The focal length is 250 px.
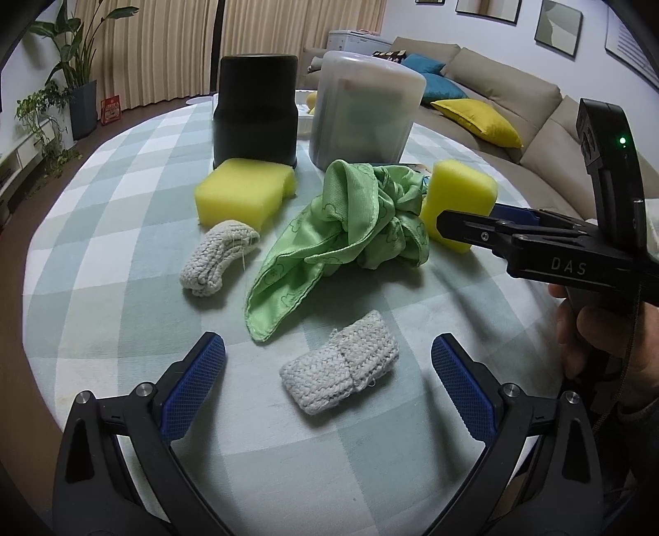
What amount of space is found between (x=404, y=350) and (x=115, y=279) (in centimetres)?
18.6

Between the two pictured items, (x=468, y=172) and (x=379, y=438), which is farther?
(x=468, y=172)

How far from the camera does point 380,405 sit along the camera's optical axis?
0.11m

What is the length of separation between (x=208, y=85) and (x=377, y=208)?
116.12 inches

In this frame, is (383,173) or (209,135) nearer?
(383,173)

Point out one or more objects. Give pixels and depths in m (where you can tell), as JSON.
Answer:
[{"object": "crumpled green cloth", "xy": [341, 223]}, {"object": "black canister", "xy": [255, 110], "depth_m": 0.173}, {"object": "translucent grey container", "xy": [363, 110], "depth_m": 0.191}, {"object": "checked round table", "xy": [124, 215], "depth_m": 0.163}]

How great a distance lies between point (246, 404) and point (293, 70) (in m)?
0.23

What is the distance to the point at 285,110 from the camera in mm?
186

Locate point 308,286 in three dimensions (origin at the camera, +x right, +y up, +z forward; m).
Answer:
(-0.010, -0.012, 0.130)

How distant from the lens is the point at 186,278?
4.64 inches

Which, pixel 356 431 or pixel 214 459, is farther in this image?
pixel 356 431

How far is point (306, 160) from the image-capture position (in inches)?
10.05

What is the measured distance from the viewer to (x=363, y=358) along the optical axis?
0.331ft

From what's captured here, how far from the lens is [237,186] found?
0.16m

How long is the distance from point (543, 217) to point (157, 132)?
0.48 metres

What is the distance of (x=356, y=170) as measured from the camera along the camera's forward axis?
4.50 inches

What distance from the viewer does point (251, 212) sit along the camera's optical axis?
0.513 feet

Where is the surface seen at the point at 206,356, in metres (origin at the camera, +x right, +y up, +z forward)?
(-0.050, -0.038, 0.091)
